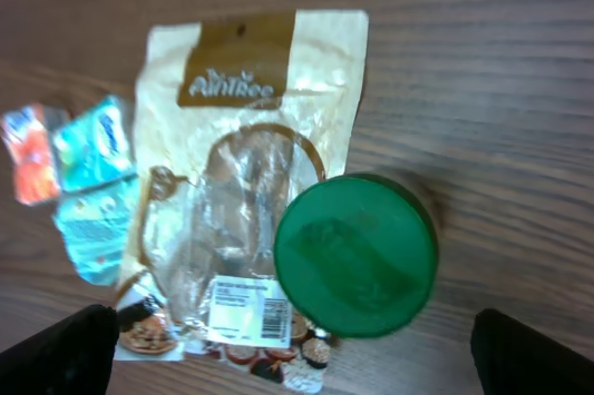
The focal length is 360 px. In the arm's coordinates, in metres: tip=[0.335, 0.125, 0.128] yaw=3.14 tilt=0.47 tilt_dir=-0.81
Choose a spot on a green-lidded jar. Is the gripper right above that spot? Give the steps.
Green-lidded jar: at (354, 254)
Going straight down, the gripper lands at: (343, 271)
Offset right in the image ≈ 0.004 m
Offset up in the image ≈ 0.008 m
Image right, in the arm's axes = (cos(yaw), sin(yaw)) = (cos(3.14), sin(3.14)) = (-1.000, 0.002)
Image up, in the arm's axes = (-sin(yaw), cos(yaw)) = (-0.002, -1.000)
Move = offset right * image right + offset up * image up = 0.004 * (-1.000, 0.002) + 0.008 * (-0.002, -1.000) = (-0.004, -0.008) m
New position = tip + move = (0.335, 0.125) + (-0.004, -0.008) = (0.331, 0.117) m
Length of the move = sqrt((-0.004)^2 + (-0.008)^2) = 0.009 m
Lined up (within 0.02 m)? 0.009 < 0.02, so yes
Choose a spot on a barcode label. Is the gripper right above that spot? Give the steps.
Barcode label: at (249, 308)
Going straight down, the gripper lands at: (343, 271)
Offset right in the image ≈ -0.070 m
Offset up in the image ≈ -0.047 m
Image right, in the arm's axes = (cos(yaw), sin(yaw)) = (cos(3.14), sin(3.14)) = (-1.000, 0.002)
Image up, in the arm's axes = (-sin(yaw), cos(yaw)) = (-0.002, -1.000)
Move = offset right * image right + offset up * image up = -0.070 * (-1.000, 0.002) + (-0.047) * (-0.002, -1.000) = (0.070, 0.047) m
New position = tip + move = (0.335, 0.125) + (0.070, 0.047) = (0.405, 0.172) m
Length of the move = sqrt(0.070^2 + 0.047^2) = 0.084 m
Lined up (within 0.02 m)? 0.084 >= 0.02, so no
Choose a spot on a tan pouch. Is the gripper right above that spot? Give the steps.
Tan pouch: at (249, 161)
Going straight down, the gripper lands at: (343, 271)
Offset right in the image ≈ -0.073 m
Offset up in the image ≈ 0.043 m
Image right, in the arm's axes = (cos(yaw), sin(yaw)) = (cos(3.14), sin(3.14)) = (-1.000, 0.002)
Image up, in the arm's axes = (-sin(yaw), cos(yaw)) = (-0.002, -1.000)
Move = offset right * image right + offset up * image up = -0.073 * (-1.000, 0.002) + 0.043 * (-0.002, -1.000) = (0.073, -0.043) m
New position = tip + move = (0.335, 0.125) + (0.073, -0.043) = (0.408, 0.082) m
Length of the move = sqrt(0.073^2 + (-0.043)^2) = 0.085 m
Lined up (within 0.02 m)? 0.085 >= 0.02, so no
